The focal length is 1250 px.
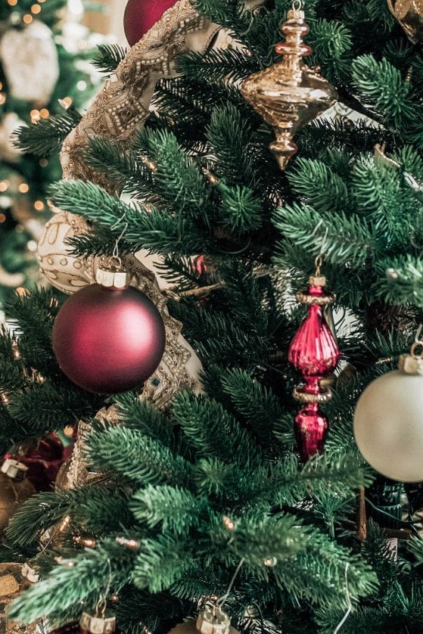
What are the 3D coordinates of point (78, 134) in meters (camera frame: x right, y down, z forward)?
(-0.11, -0.15, 1.01)

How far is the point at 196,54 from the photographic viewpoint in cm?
100

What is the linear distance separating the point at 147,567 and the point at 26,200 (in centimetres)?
200

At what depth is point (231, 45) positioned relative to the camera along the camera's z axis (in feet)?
3.65

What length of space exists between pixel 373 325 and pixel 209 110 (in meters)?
0.23

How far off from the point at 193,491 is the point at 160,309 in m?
0.18

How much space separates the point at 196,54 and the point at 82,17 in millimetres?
1967

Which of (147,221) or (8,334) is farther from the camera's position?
(8,334)

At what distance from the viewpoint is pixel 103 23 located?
400 centimetres

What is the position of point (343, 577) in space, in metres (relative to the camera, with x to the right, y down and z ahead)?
(0.08, 0.16, 0.82)

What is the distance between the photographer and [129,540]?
0.80 m

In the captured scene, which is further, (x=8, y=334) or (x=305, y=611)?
(x=8, y=334)

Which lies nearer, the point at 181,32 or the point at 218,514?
the point at 218,514

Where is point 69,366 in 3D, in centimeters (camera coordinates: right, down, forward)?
(-10, 3, 88)

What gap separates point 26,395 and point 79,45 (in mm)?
1787

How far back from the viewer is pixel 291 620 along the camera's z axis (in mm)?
931

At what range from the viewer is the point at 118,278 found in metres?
0.89

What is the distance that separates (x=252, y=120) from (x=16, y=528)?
1.16 ft

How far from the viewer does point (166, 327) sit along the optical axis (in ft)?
3.16

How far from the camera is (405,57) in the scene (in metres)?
0.91

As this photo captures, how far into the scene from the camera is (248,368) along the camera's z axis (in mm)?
942
